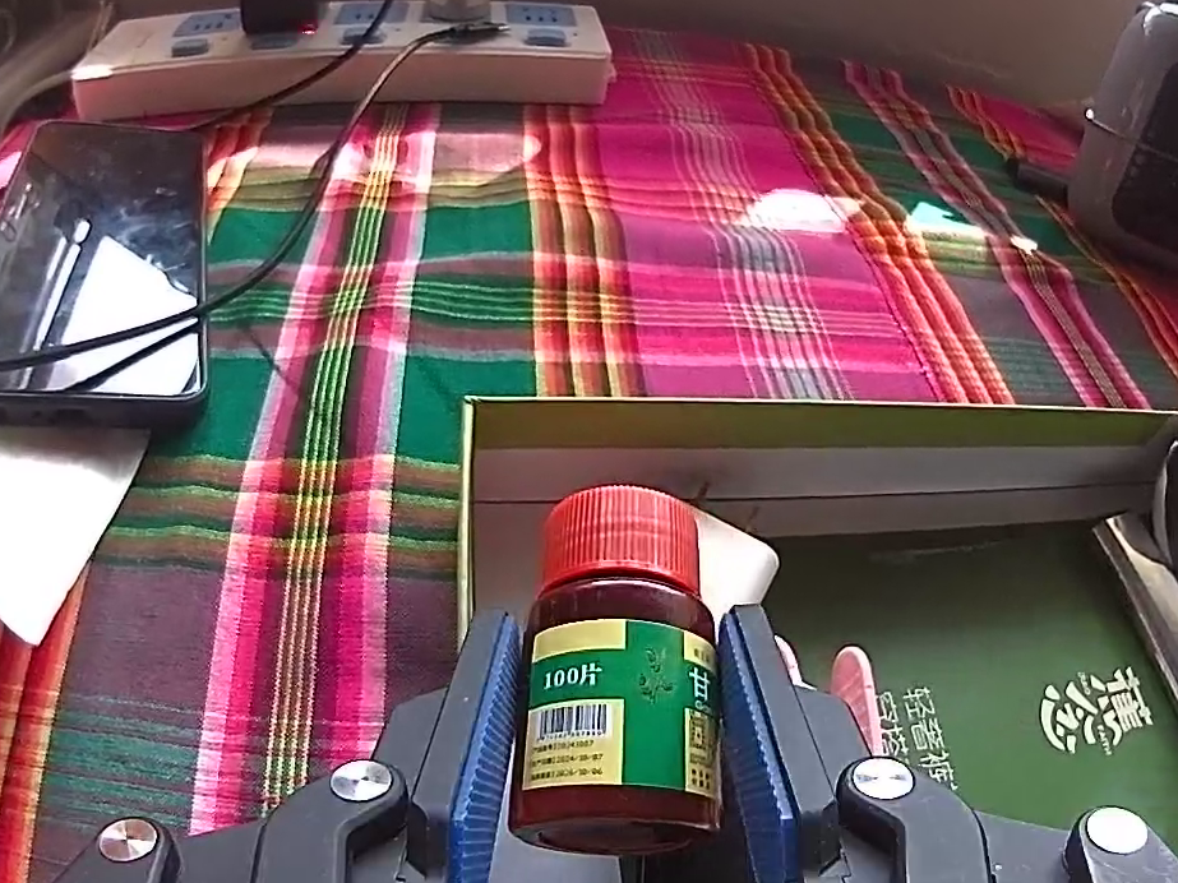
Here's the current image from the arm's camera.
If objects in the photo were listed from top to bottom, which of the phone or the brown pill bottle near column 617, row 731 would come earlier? The phone.
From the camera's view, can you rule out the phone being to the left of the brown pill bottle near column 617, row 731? No.
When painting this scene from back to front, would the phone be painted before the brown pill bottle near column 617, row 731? Yes.
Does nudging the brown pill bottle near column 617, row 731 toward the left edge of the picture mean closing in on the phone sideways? Yes.
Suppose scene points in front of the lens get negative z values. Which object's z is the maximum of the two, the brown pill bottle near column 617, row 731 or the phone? The brown pill bottle.
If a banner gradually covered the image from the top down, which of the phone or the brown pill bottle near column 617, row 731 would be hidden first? The phone.
